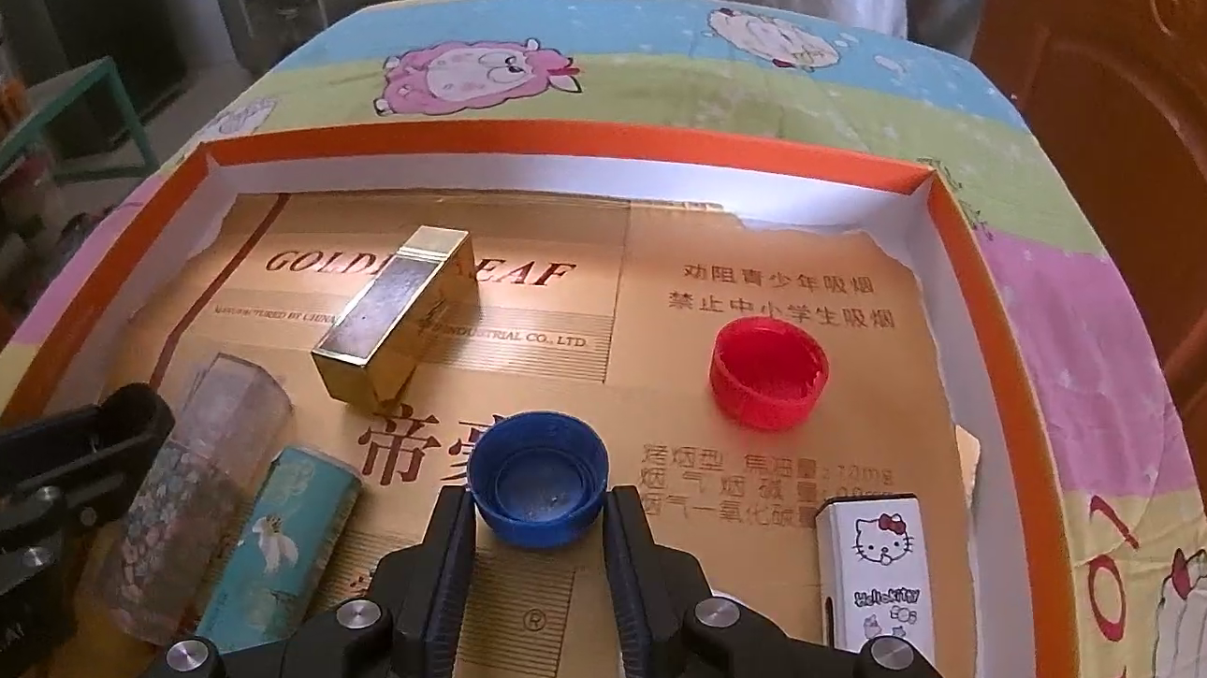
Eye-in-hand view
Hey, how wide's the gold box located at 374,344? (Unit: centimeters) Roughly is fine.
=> 2 cm.
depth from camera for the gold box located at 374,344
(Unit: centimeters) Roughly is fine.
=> 14 cm.
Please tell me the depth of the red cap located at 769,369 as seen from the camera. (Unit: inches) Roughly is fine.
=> 6 in.
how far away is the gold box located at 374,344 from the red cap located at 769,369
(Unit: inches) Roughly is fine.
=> 4 in.
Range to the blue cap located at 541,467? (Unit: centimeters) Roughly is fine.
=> 13 cm.
